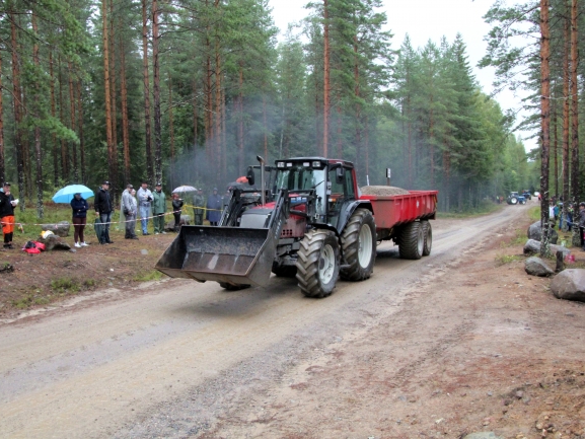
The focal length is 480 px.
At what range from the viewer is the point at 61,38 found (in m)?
10.5

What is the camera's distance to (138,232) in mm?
15796

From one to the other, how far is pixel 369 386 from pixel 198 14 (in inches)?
589

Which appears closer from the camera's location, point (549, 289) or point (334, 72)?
point (549, 289)

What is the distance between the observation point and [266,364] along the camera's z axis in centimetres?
548

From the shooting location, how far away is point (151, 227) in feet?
55.3

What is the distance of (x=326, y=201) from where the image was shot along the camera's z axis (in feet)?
30.9

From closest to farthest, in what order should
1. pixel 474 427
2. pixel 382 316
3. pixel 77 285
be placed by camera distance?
pixel 474 427
pixel 382 316
pixel 77 285

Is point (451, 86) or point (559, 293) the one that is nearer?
point (559, 293)

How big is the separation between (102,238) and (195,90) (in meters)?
24.1

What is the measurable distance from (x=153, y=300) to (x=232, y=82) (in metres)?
25.0

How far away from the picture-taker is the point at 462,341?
6.12 metres

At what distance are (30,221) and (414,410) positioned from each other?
17756mm

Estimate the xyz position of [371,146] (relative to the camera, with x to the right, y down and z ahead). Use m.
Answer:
(6.46, -5.97, 39.44)

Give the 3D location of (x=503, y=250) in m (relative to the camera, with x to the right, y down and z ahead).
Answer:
(6.24, 0.93, 14.36)

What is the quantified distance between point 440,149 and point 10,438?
42942 millimetres

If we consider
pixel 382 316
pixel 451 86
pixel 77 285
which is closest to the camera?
pixel 382 316

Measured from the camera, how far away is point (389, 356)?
5734mm

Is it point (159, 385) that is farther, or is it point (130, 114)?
point (130, 114)

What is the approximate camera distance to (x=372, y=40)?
101 feet

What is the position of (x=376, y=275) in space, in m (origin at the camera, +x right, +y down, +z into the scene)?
(1.90, 1.26, 10.90)

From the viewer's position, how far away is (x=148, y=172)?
17.9 m

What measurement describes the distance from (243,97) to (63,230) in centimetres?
2123
